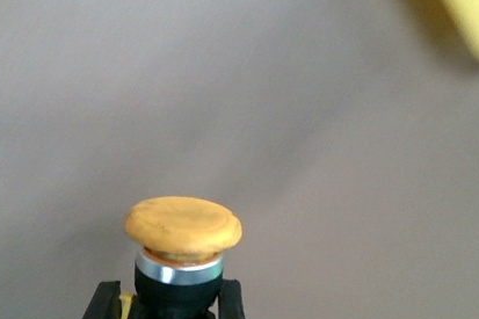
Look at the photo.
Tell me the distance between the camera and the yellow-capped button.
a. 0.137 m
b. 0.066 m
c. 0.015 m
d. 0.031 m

a

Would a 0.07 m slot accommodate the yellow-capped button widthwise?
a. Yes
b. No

a

